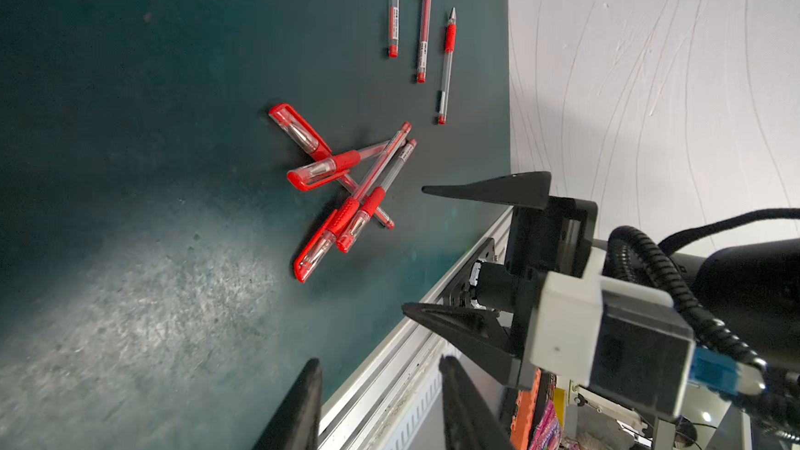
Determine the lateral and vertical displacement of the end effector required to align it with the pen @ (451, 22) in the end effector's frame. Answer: 8.6 centimeters right, then 10.2 centimeters up
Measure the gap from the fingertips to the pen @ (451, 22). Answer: 38.9 centimeters
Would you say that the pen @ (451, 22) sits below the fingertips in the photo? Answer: no
